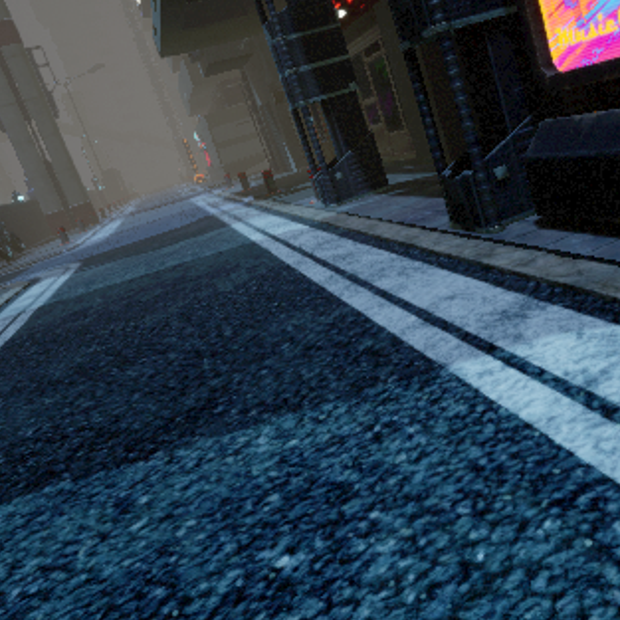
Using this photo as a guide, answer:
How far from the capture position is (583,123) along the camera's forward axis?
11.3ft

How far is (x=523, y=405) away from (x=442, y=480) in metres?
0.44

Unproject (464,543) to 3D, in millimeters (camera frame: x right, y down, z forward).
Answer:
(402, 596, 1614)

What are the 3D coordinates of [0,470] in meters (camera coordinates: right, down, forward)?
(-1.45, 0.76, 3.41)

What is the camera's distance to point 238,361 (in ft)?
12.3

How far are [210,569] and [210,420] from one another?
3.71 ft

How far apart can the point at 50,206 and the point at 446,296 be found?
33527 millimetres

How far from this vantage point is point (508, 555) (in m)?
1.51

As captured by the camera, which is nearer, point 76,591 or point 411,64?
point 76,591

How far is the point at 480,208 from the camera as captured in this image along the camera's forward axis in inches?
173

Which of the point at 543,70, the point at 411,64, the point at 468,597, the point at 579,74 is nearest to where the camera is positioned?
the point at 468,597

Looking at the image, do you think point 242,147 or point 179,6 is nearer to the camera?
point 179,6

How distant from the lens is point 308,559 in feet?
5.94

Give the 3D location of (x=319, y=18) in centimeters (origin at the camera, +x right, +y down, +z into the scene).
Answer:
(16, -386, 827)

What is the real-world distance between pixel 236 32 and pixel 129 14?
209 ft

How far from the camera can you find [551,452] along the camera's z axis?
182 cm

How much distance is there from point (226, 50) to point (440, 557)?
2103 centimetres

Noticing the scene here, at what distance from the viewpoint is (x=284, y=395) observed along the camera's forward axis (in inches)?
119

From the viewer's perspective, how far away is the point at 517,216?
4.47 meters

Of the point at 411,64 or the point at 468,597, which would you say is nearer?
the point at 468,597

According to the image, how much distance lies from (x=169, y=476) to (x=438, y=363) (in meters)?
1.17

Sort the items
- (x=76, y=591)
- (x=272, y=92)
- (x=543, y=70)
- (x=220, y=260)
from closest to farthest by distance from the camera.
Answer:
(x=76, y=591) < (x=543, y=70) < (x=220, y=260) < (x=272, y=92)

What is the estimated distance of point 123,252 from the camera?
1285 centimetres
